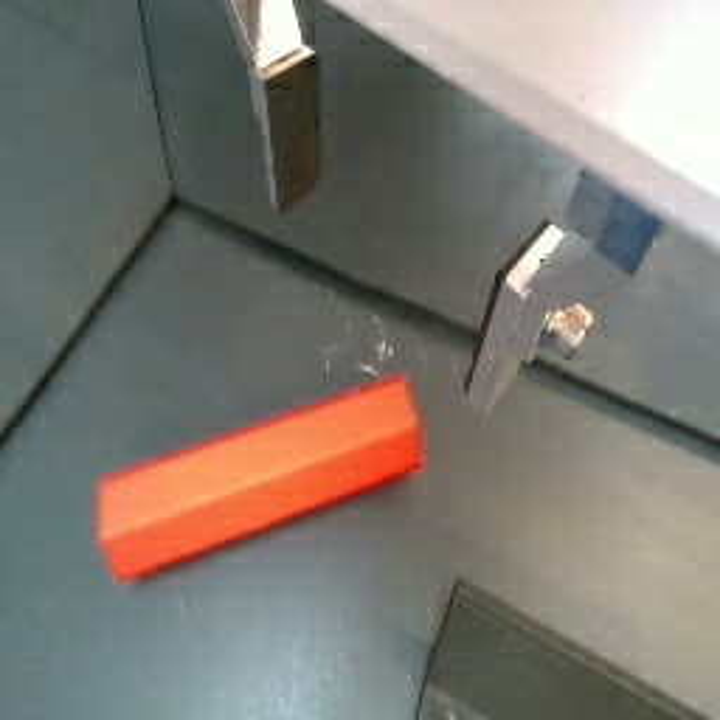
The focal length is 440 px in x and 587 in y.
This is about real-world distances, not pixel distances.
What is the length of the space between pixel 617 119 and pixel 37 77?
1.065ft

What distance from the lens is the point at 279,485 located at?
0.206 metres

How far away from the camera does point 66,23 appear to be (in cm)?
27.9

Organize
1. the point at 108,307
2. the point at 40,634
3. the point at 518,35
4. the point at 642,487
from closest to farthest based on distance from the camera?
the point at 518,35 → the point at 40,634 → the point at 642,487 → the point at 108,307

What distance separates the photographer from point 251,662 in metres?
0.204

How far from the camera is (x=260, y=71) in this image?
13.1cm

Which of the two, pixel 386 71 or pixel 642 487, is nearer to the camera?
pixel 642 487

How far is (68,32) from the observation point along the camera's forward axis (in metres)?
0.279

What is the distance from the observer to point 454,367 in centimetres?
27.2

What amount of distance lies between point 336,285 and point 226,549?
143 mm

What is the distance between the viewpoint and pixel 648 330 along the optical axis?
24.5 centimetres

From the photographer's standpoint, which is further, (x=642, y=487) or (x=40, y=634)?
(x=642, y=487)

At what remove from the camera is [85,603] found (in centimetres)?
21.5

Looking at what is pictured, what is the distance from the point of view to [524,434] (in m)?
0.253

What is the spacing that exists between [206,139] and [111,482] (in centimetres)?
19.2

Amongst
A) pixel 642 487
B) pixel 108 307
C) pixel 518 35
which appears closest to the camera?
pixel 518 35

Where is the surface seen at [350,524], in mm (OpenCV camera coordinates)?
(-1, 64, 232)

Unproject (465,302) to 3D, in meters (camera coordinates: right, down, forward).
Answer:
(0.070, -0.028, 0.271)

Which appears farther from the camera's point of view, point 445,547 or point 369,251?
point 369,251

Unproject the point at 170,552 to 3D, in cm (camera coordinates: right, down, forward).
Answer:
(-8.4, 6.6, 20.3)

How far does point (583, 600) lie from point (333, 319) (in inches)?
7.16

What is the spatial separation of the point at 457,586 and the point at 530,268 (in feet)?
0.375
